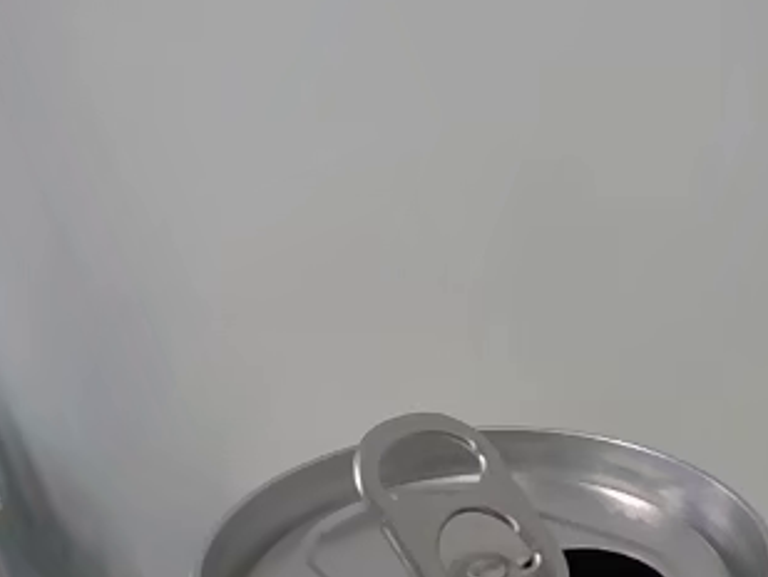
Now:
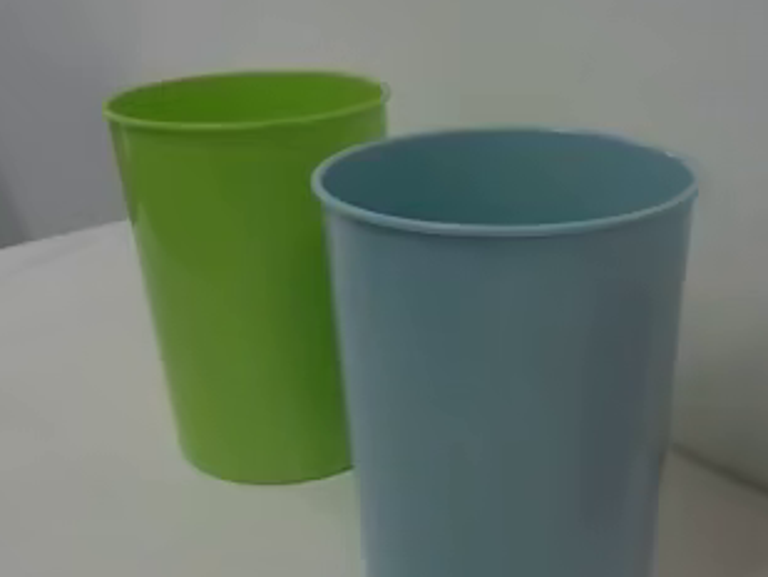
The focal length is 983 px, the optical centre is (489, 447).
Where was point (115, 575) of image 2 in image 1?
out of view
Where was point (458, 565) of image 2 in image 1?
out of view
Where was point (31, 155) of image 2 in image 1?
[163, 573]
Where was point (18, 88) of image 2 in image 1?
[145, 513]
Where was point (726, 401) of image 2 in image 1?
out of view
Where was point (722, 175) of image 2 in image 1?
out of view
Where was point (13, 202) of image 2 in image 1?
out of view
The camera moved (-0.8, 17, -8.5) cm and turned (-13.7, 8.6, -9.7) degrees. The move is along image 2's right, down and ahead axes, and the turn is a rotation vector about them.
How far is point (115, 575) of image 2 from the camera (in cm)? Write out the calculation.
In image 1: out of view, so can't triangulate
Depth by eye: about 53.7 cm
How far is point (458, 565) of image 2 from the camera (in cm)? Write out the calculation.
In image 1: out of view, so can't triangulate
Depth by eye: about 43.9 cm
